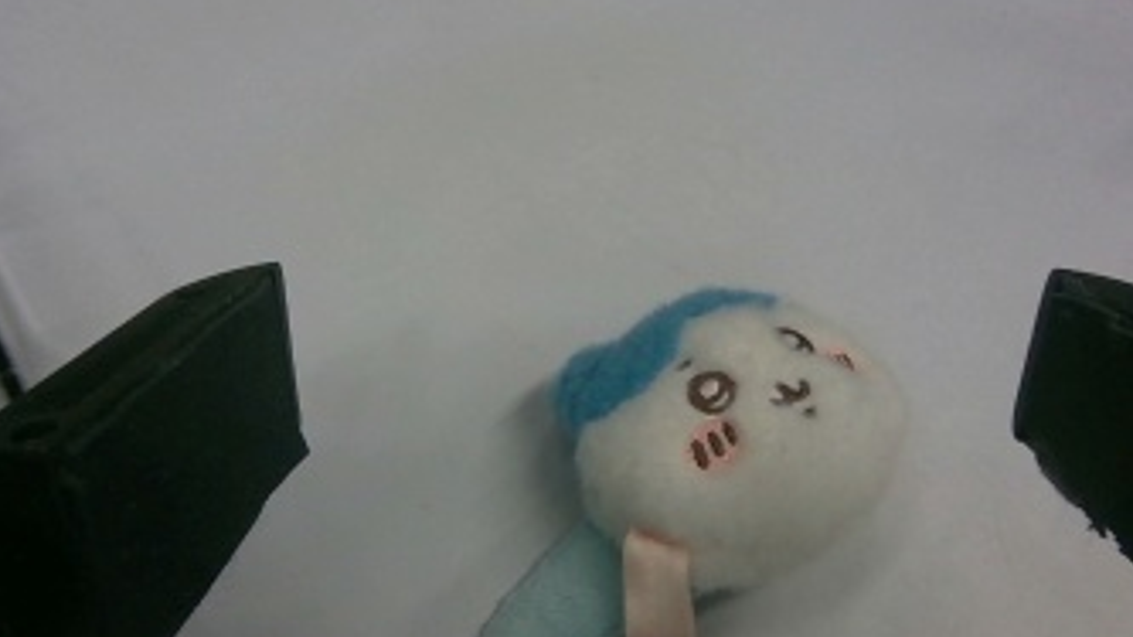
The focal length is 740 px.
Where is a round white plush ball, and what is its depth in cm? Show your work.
Location: (767, 376)
Edges: (664, 368), (830, 539)
Apparent span = √((830 - 664)² + (539 - 368)²) = 238 px
True span ≈ 3.9 cm
Distance = focal length × true span / apparent span = 740 × 3.9 / 238 = 12.1 cm
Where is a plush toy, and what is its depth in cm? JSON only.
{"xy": [733, 410], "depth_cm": 12.2}
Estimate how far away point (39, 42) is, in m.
0.211
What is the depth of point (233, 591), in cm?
12.1
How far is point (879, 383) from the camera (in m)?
0.134
